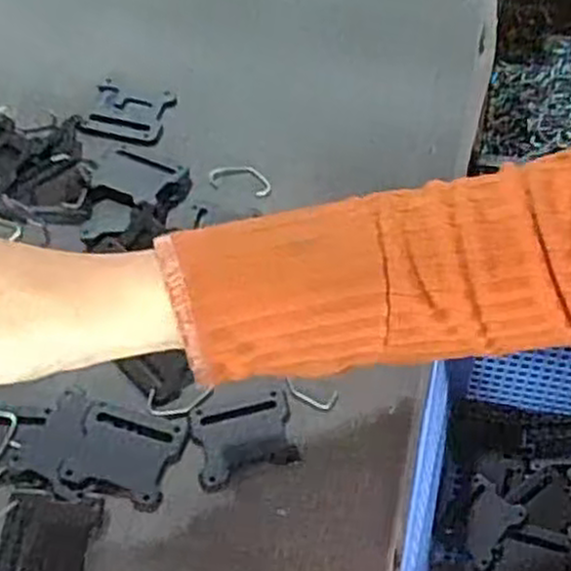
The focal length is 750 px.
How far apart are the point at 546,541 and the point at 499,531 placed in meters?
0.03

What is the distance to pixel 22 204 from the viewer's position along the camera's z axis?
480 millimetres

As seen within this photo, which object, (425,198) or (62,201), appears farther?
(62,201)

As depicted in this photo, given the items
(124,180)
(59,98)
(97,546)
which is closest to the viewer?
(97,546)

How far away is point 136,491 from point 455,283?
0.634 feet

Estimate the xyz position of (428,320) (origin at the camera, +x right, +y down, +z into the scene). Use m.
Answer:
(0.060, 0.015, 0.309)

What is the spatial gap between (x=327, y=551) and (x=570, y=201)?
20.1cm

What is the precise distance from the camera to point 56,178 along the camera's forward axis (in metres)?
0.47

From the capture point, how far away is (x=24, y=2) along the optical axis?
58.1cm

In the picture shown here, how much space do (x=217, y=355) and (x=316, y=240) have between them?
0.06 meters

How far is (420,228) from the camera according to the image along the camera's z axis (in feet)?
0.98

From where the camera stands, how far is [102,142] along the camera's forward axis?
0.50 meters

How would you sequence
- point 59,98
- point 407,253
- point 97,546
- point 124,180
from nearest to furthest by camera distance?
point 407,253 → point 97,546 → point 124,180 → point 59,98

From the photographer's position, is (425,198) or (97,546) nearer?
(425,198)

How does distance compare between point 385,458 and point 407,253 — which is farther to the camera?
point 385,458

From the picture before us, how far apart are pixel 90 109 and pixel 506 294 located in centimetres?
33.2

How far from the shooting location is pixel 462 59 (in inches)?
21.78

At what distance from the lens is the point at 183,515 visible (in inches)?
14.76

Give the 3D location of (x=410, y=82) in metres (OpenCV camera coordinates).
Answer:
(0.094, -0.149, 0.560)

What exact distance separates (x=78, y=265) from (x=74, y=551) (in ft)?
0.52

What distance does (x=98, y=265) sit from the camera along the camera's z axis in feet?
0.95

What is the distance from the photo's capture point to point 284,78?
1.857 feet

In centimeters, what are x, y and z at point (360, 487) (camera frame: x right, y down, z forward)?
(3.8, 10.3, 37.4)
